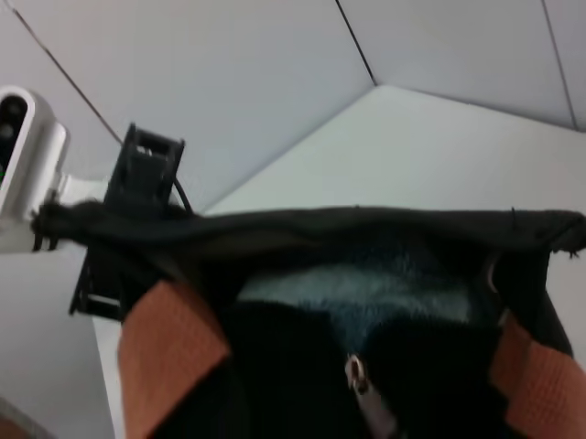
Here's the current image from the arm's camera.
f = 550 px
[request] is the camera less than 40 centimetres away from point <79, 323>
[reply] no
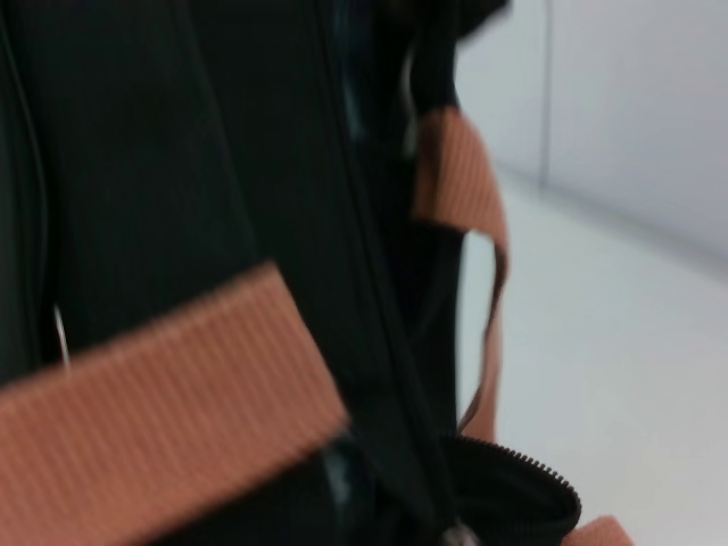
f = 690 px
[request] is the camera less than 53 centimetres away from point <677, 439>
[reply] yes
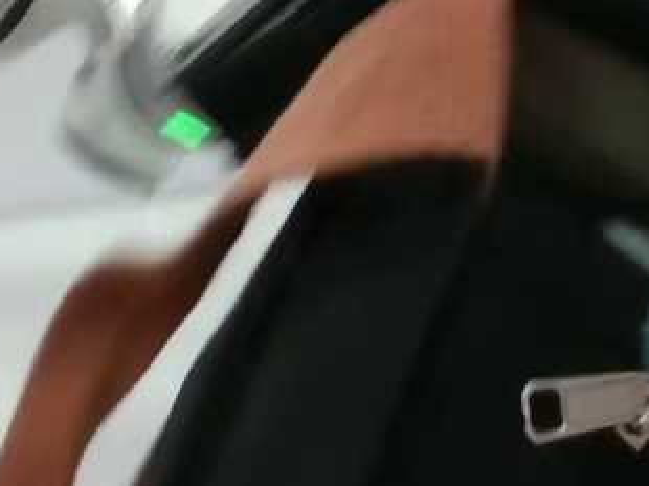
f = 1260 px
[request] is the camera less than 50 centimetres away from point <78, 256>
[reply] no
